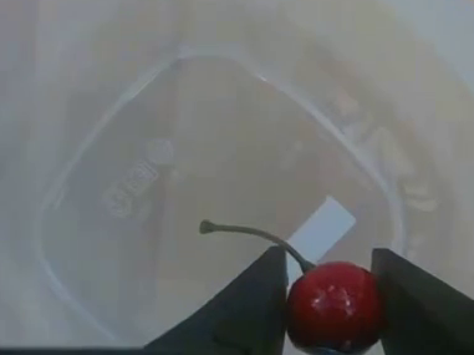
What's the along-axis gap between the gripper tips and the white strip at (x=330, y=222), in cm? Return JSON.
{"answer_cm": 3.0}

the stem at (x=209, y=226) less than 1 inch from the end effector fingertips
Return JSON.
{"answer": false}

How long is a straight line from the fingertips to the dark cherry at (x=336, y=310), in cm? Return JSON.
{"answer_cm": 2.2}

